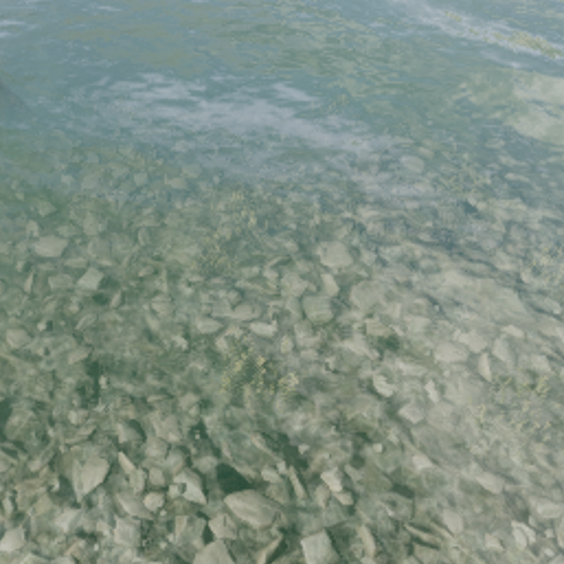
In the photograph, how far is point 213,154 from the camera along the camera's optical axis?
228 inches

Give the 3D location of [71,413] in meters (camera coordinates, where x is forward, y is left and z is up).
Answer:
(4.05, 1.23, -0.74)

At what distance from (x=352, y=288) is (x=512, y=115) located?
312cm

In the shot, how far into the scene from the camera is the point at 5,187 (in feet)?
17.2

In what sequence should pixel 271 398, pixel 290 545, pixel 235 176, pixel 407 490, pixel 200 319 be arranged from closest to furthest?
1. pixel 290 545
2. pixel 407 490
3. pixel 271 398
4. pixel 200 319
5. pixel 235 176

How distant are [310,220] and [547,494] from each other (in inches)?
91.6

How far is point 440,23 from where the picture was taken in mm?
8806

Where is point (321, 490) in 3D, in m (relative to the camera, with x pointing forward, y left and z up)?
(3.94, -0.17, -1.06)

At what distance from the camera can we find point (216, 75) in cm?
672

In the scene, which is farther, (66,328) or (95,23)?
(95,23)

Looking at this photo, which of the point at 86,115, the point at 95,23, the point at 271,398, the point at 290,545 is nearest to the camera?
the point at 290,545

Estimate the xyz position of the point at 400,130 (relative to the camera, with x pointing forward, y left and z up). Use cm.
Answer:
(641, -104, 140)

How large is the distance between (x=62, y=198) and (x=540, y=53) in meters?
6.20

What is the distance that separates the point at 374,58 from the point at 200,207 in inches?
129

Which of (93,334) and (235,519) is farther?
(93,334)

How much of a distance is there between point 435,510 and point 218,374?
4.51 ft

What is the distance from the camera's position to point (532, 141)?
262 inches

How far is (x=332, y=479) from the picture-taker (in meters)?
4.01

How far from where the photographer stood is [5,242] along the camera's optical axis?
4.86 m

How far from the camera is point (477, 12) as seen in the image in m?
9.30

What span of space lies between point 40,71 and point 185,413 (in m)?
4.04

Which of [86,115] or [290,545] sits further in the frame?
[86,115]

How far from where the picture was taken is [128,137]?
5.77 metres
